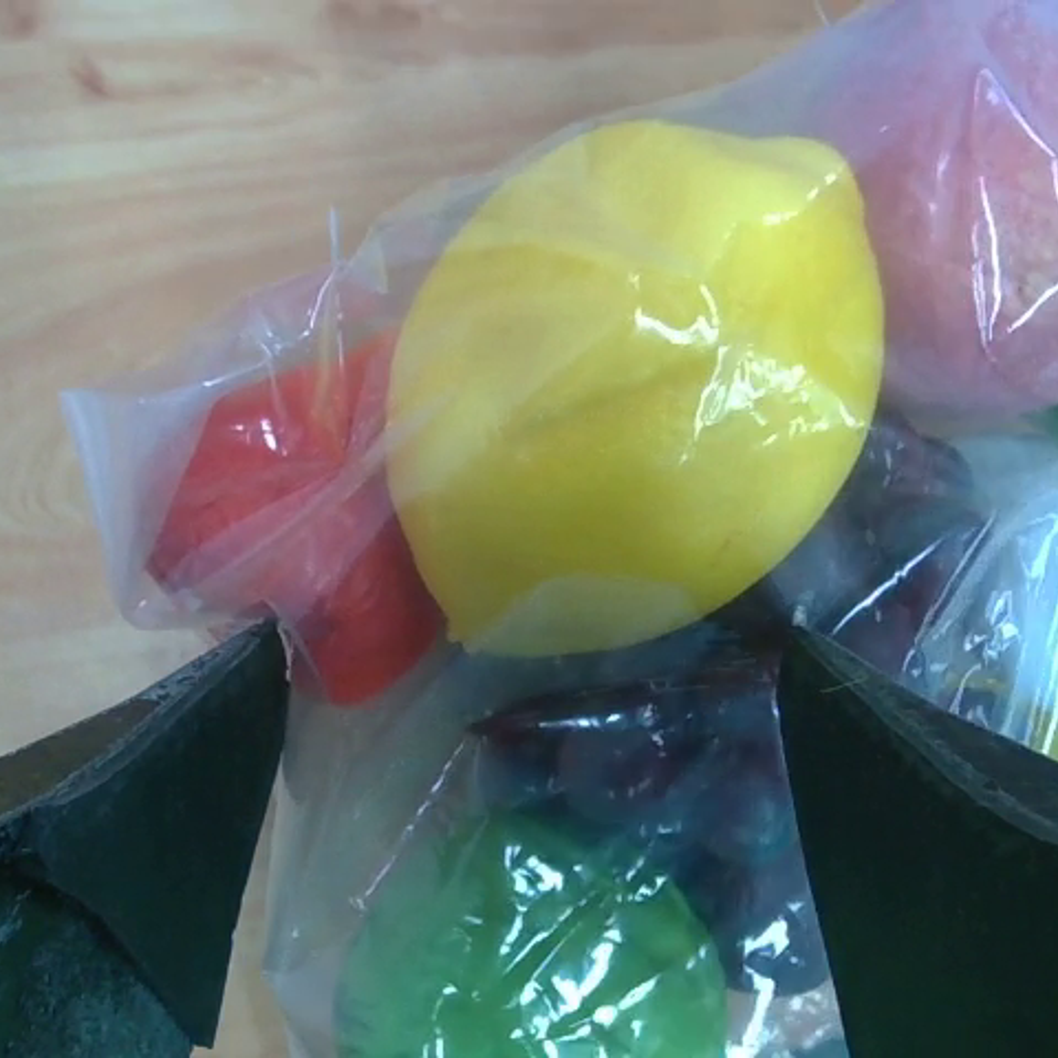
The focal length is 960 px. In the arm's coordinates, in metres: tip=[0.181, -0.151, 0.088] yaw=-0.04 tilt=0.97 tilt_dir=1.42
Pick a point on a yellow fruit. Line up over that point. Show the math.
Yellow fruit: at (638, 380)
Where the gripper would land: (533, 650)
Error right in the picture ~ 0.007 m
Error up in the picture ~ 0.035 m
Picture right, in the arm's axes = (cos(yaw), sin(yaw)) = (cos(-0.04), sin(-0.04)) = (0.999, -0.040)
Picture up, in the arm's axes = (-sin(yaw), cos(yaw)) = (0.040, 0.999)
Move = error right * picture right + error up * picture up = 0.007 * (0.999, -0.040) + 0.035 * (0.040, 0.999) = (0.008, 0.035) m
Goal = tip + move = (0.181, -0.151) + (0.008, 0.035) = (0.189, -0.116) m
Length of the move = sqrt(0.008**2 + 0.035**2) = 0.036 m
Already lined up (within 0.02 m)? 0.036 >= 0.02, so no
